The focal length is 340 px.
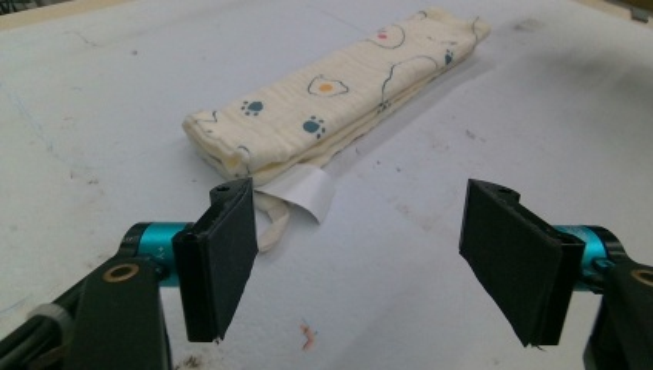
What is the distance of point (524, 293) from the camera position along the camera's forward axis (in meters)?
0.08

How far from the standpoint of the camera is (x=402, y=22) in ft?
1.06

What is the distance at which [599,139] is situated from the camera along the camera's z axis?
0.27m

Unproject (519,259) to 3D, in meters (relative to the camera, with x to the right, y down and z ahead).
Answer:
(0.046, 0.018, 0.079)

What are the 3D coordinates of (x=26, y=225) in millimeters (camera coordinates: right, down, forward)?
(-157, 21, 173)

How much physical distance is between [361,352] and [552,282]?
0.10 m

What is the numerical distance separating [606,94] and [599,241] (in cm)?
32.6

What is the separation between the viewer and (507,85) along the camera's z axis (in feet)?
1.00

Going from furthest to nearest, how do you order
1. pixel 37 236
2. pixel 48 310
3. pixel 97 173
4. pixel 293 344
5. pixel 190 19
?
pixel 190 19 > pixel 97 173 > pixel 37 236 > pixel 293 344 > pixel 48 310

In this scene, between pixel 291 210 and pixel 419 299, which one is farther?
pixel 291 210

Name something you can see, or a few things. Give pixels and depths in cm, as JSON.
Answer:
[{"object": "small white label", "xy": [308, 191], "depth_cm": 19.2}]

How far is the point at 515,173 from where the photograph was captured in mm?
234

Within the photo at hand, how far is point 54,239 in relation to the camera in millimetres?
170

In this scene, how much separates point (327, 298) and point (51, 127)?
0.21m

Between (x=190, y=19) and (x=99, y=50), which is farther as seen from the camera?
(x=190, y=19)

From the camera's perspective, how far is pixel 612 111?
296mm

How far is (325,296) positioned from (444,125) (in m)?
0.17

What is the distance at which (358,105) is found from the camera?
0.23m
